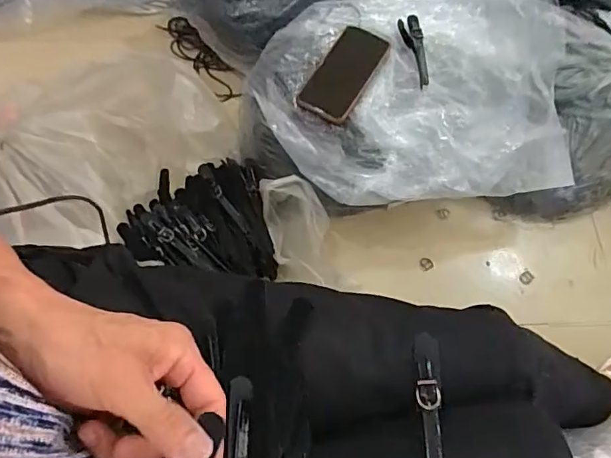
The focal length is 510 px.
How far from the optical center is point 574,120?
0.826 m

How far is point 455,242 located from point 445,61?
0.952 feet

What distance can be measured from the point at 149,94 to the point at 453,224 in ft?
1.761

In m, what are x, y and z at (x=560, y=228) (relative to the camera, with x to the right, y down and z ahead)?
(0.440, -0.001, 0.861)

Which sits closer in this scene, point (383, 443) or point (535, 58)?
point (383, 443)

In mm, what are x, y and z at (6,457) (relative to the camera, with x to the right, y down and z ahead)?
(-113, 86, 193)

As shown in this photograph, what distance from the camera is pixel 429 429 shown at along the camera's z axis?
0.363 metres

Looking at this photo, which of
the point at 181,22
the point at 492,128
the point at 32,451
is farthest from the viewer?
the point at 181,22

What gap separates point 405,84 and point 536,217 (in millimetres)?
334

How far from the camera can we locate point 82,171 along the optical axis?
2.409 ft

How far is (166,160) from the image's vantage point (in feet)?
2.710

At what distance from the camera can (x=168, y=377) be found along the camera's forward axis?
268 mm

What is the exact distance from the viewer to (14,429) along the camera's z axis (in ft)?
0.656

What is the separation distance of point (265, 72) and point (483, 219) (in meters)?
0.437

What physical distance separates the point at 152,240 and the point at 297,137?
0.256 meters

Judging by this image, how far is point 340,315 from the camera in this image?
0.407 metres

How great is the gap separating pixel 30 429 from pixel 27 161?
62.7cm

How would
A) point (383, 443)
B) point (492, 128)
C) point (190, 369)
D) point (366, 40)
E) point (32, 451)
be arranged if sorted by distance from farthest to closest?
point (366, 40)
point (492, 128)
point (383, 443)
point (190, 369)
point (32, 451)

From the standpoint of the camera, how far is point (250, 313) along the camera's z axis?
1.305 feet

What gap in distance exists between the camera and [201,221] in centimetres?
74.9

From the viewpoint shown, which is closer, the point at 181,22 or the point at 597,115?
the point at 597,115

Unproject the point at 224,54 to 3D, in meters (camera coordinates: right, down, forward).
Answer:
(-0.151, -0.325, 0.951)

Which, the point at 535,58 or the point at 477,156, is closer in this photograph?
the point at 477,156
